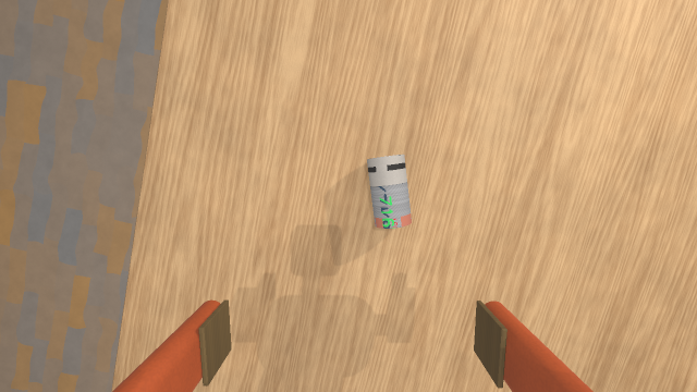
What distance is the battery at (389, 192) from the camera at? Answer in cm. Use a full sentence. The z-distance from the camera to the battery at (389, 192) is 23.1 cm.
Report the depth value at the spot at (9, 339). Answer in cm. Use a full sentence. Measured from the camera, the spot at (9, 339) is 91.8 cm away.
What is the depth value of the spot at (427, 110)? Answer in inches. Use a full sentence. The spot at (427, 110) lies at roughly 10.1 in from the camera.
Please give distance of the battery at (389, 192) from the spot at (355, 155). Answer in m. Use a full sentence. The actual distance between the battery at (389, 192) and the spot at (355, 155) is close to 0.053 m.
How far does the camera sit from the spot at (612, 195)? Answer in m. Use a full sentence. The spot at (612, 195) appears at a camera distance of 0.265 m.
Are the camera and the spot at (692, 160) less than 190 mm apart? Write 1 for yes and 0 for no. 0
